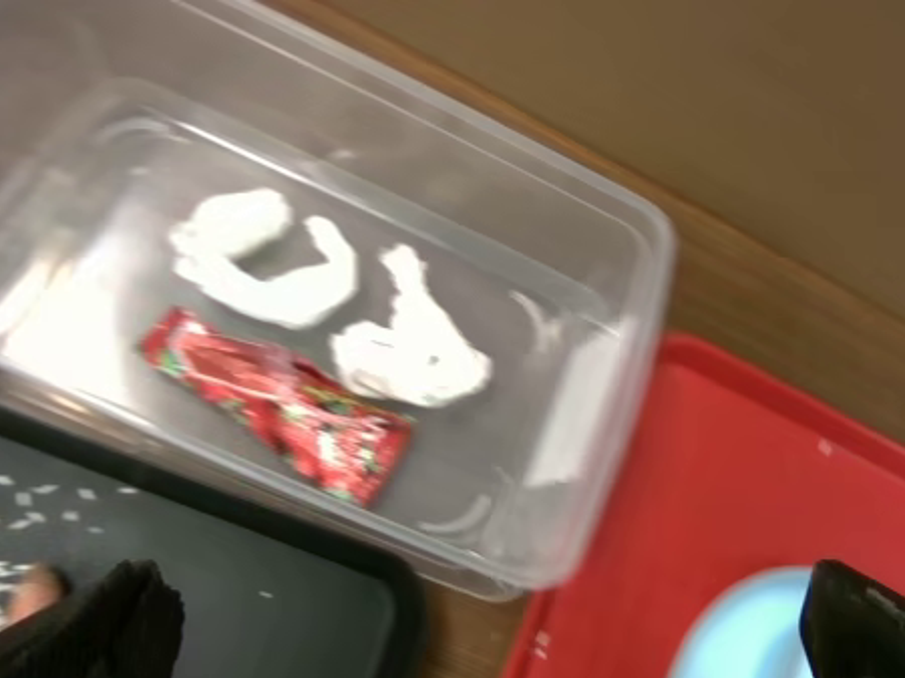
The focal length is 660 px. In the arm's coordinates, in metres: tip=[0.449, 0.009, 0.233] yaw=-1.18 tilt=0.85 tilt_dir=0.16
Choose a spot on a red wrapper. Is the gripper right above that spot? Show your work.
Red wrapper: pixel (340, 439)
Where the gripper would land: (361, 608)
Error right in the image ~ -0.016 m
Error up in the image ~ 0.078 m
Image right, in the arm's axes = (cos(yaw), sin(yaw)) = (cos(-1.18), sin(-1.18)) = (0.381, -0.925)
Image up, in the arm's axes = (-sin(yaw), cos(yaw)) = (0.925, 0.381)
Move = error right * image right + error up * image up = -0.016 * (0.381, -0.925) + 0.078 * (0.925, 0.381) = (0.066, 0.045) m
Goal = tip + move = (0.449, 0.009) + (0.066, 0.045) = (0.515, 0.054) m
Distance to move = sqrt(0.066**2 + 0.045**2) = 0.080 m
Lined up (within 0.02 m)? 0.080 >= 0.02, so no
